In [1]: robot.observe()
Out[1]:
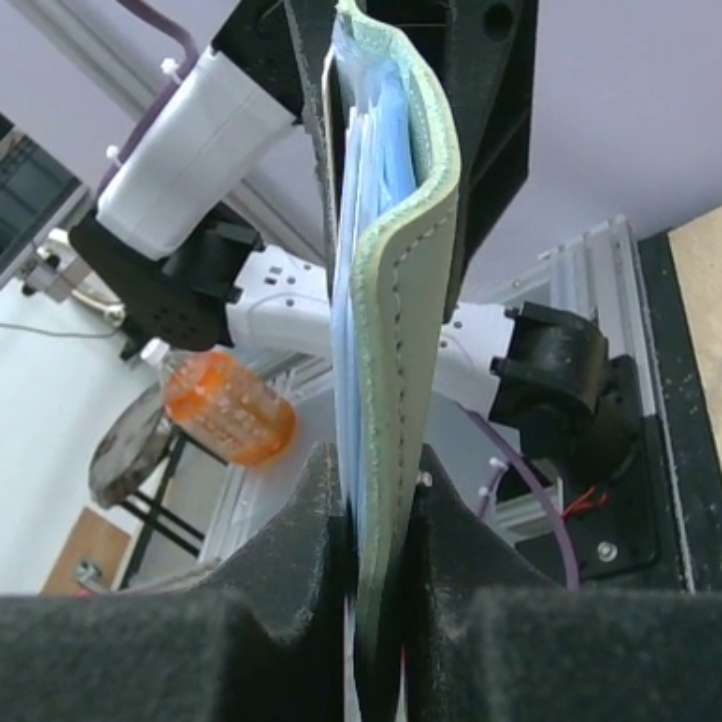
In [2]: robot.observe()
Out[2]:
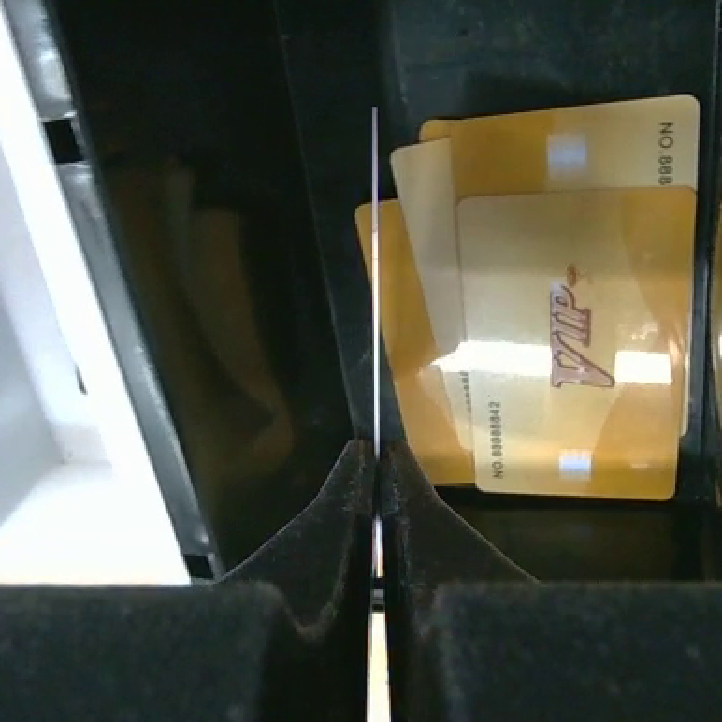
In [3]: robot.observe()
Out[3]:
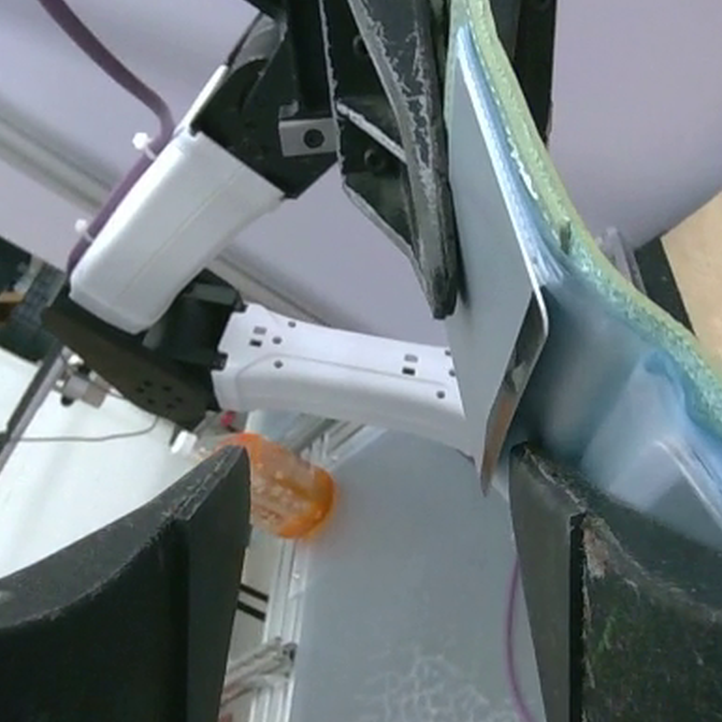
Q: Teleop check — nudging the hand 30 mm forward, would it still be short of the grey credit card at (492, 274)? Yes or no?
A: No.
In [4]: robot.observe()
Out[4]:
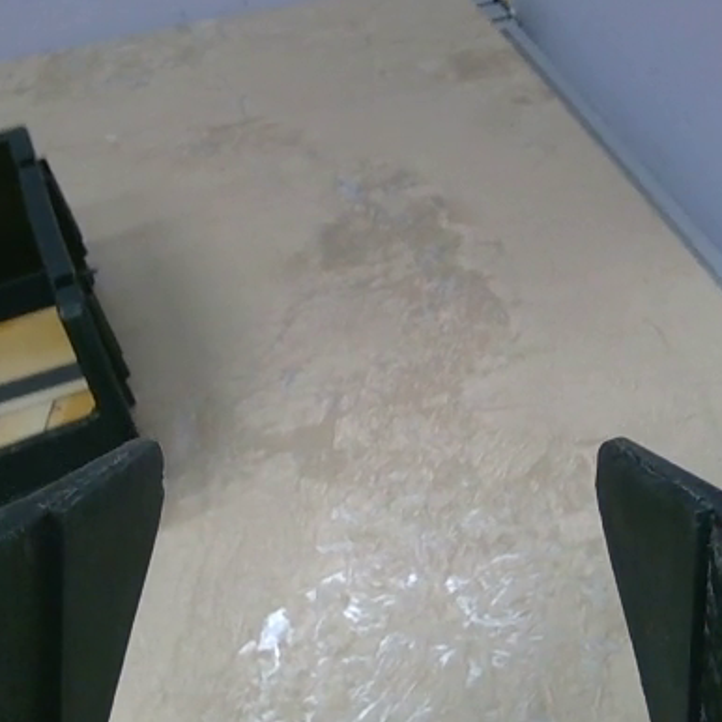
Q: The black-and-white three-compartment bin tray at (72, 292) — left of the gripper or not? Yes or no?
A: Yes.
